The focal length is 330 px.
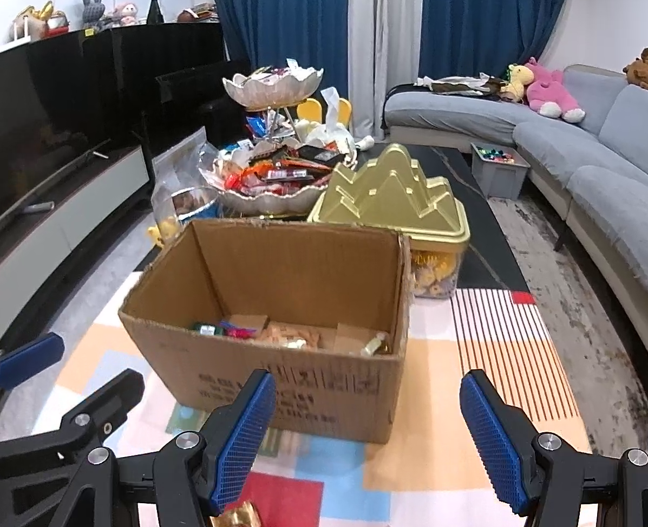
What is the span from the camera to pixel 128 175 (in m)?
1.441

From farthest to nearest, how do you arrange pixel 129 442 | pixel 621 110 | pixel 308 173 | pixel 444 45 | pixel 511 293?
1. pixel 444 45
2. pixel 621 110
3. pixel 308 173
4. pixel 511 293
5. pixel 129 442

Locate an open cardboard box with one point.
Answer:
(276, 371)

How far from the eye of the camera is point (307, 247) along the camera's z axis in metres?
0.333

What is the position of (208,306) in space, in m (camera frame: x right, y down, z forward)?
(-0.142, 0.050, 0.390)

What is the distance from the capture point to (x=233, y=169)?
1.874ft

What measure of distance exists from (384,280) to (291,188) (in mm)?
266

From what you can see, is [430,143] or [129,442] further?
[430,143]

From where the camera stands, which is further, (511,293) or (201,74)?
(201,74)

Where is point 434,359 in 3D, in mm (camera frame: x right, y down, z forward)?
(126, 111, 359)

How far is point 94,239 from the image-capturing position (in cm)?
126.4

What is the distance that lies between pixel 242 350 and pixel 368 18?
101.51 inches

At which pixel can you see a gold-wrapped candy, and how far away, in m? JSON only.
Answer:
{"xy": [235, 519], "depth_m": 0.220}

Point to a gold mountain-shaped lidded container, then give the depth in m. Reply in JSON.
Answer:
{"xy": [390, 197], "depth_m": 0.388}

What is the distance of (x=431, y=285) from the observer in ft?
1.401

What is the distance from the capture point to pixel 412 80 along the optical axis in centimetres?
224.7

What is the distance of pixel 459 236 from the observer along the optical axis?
0.381m

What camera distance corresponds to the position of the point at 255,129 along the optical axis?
906mm

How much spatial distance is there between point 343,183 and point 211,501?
388 millimetres

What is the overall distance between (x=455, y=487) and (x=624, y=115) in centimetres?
205.1
